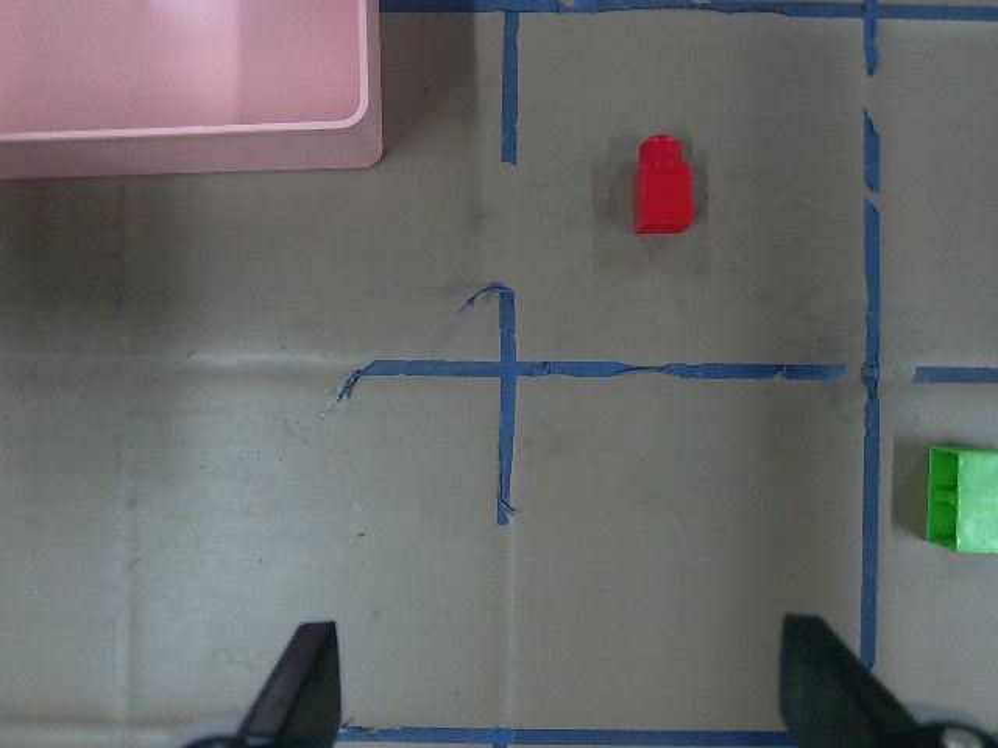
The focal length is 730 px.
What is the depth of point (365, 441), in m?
0.47
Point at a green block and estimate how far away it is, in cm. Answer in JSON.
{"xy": [964, 499], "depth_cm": 44.0}
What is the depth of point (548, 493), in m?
0.47
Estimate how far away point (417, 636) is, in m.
0.47
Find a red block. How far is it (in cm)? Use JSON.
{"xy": [660, 187], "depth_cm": 44.4}
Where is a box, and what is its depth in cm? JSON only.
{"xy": [187, 148], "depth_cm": 40.3}
